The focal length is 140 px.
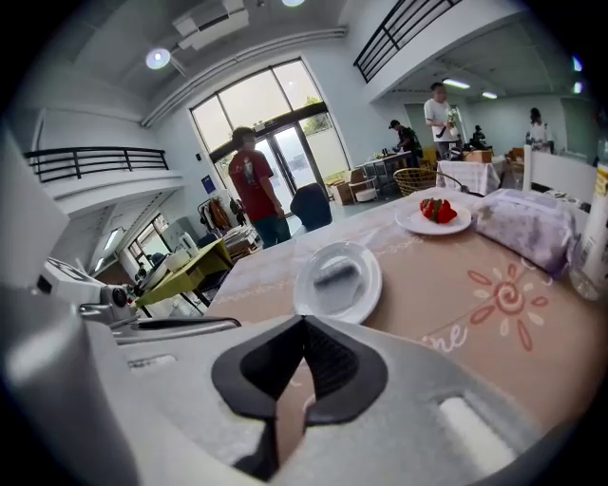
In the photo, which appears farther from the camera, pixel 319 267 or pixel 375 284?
pixel 319 267

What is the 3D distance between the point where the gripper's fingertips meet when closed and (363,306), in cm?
7.7

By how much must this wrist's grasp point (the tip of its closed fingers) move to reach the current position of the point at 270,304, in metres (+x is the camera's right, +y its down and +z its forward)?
(-0.047, 0.043, 0.104)

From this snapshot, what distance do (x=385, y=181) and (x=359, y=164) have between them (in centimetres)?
110.8

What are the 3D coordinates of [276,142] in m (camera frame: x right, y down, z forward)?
(-0.728, -2.577, 3.217)

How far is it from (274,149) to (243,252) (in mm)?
2672

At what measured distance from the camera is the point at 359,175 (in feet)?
9.87

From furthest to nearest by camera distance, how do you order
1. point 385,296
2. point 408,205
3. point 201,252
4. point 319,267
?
1. point 201,252
2. point 408,205
3. point 319,267
4. point 385,296

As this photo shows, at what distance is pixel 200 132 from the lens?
9.147ft

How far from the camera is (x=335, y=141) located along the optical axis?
3.38 metres

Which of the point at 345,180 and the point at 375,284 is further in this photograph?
the point at 345,180

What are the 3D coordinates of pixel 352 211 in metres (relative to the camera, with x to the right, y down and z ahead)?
(0.908, -0.603, 2.619)

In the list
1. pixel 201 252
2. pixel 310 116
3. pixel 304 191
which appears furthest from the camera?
pixel 310 116

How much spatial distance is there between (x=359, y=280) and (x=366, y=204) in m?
2.83

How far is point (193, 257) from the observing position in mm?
1023

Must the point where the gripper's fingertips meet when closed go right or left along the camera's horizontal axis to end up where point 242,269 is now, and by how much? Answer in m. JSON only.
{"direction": "left", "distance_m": 0.162}

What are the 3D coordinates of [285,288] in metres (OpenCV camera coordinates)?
(-0.033, 0.076, 0.232)

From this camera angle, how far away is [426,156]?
2.89 m

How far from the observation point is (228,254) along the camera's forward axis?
1406 mm

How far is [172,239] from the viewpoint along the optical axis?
2978 millimetres

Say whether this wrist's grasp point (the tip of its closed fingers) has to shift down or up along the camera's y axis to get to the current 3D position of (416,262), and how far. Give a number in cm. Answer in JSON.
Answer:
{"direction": "up", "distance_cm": 2.6}

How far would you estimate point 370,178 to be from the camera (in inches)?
110.02

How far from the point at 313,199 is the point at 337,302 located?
122.2 centimetres

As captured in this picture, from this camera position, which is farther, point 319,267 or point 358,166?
point 358,166

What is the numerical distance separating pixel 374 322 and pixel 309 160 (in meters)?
4.01

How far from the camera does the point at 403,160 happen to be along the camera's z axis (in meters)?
2.44

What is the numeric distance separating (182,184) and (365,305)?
475.8cm
